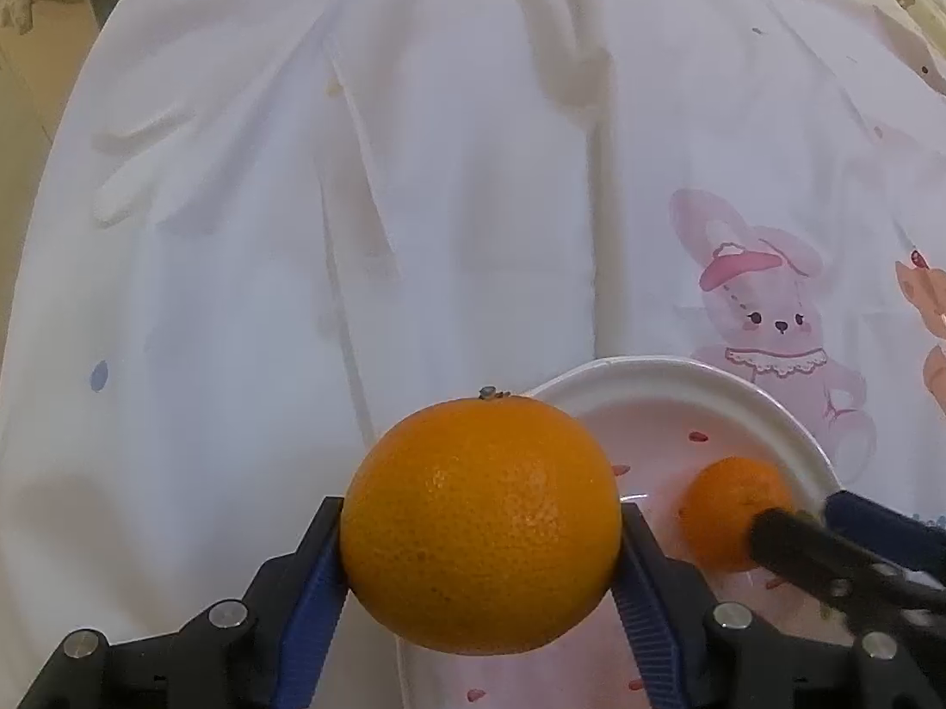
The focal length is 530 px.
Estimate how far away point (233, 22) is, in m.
0.205
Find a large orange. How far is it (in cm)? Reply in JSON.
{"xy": [482, 518], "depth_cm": 8.9}
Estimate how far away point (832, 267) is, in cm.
24.7
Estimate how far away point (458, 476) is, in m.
0.092
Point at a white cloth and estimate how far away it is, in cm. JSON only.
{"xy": [415, 126], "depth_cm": 22.5}
